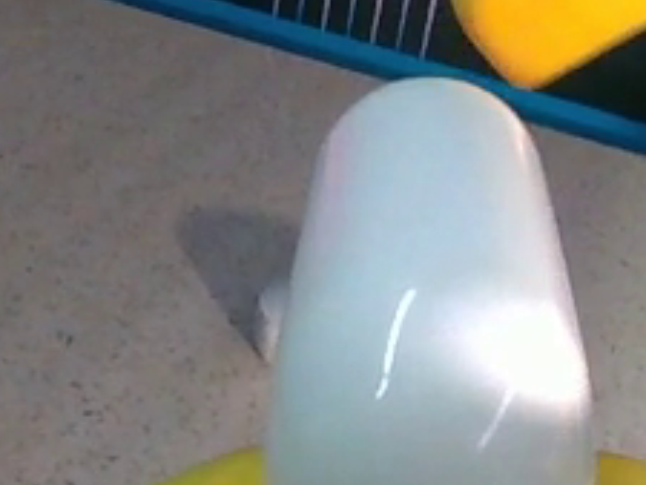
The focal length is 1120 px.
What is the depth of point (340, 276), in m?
0.073
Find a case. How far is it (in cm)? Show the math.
Position in the image: (434, 377)
Edges: (268, 440), (592, 440)
Apparent size = 592 - 268 = 324 px
Actual size ~ 2.0 cm
Depth = focal length * actual size / apparent size = 1120 * 2.0 / 324 = 6.9 cm
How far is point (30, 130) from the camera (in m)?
0.574
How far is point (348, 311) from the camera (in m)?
0.070
